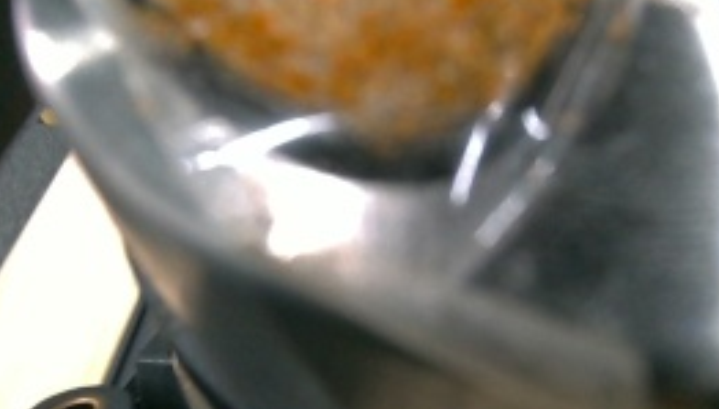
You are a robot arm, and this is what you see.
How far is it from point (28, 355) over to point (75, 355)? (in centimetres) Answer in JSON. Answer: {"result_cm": 3.7}
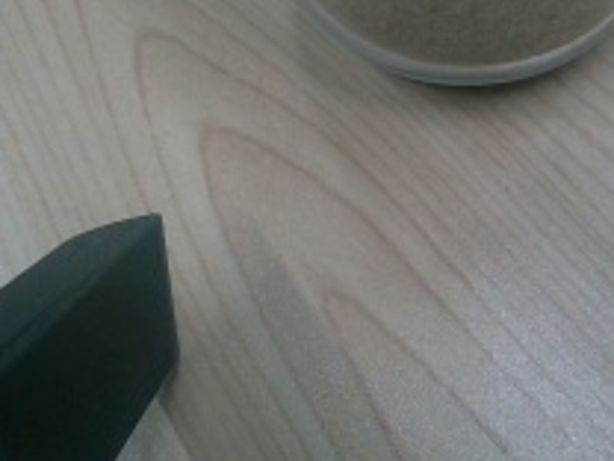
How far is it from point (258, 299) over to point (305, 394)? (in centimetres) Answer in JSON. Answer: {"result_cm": 2.0}
